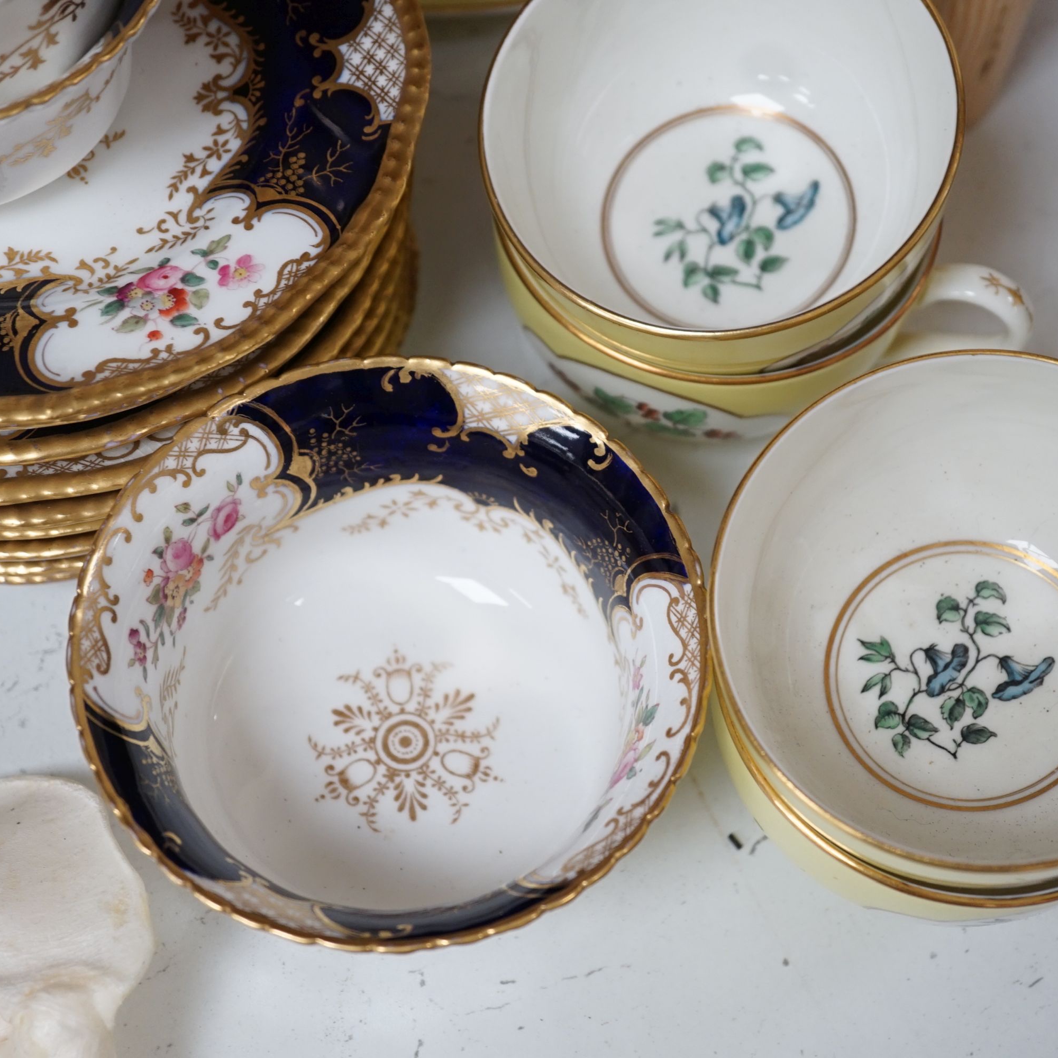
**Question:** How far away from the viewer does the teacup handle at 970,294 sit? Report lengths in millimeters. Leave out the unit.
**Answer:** 374

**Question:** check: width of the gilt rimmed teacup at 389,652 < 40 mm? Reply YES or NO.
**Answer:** NO

